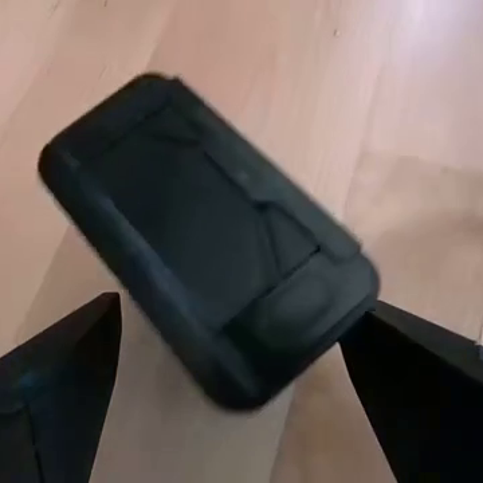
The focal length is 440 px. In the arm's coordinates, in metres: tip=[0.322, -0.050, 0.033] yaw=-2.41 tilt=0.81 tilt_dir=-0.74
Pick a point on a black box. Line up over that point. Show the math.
Black box: at (209, 290)
Spot straight below the gripper: (222, 314)
Gap right in the image ≈ -0.002 m
Gap up in the image ≈ -0.008 m, ignoring height (the point only appears above the landing spot because of the viewpoint)
Image right, in the arm's axes = (cos(yaw), sin(yaw)) = (cos(-2.41), sin(-2.41)) = (-0.744, -0.668)
Image up, in the arm's axes = (-sin(yaw), cos(yaw)) = (0.668, -0.744)
Move = gap right * image right + gap up * image up = -0.002 * (-0.744, -0.668) + (-0.008) * (0.668, -0.744) = (-0.004, 0.007) m
Goal = tip + move = (0.322, -0.050) + (-0.004, 0.007) = (0.318, -0.043) m
Distance to move = sqrt((-0.004)^2 + 0.007^2) = 0.008 m
Lined up before the move (within 0.02 m)? 0.008 < 0.02, so yes
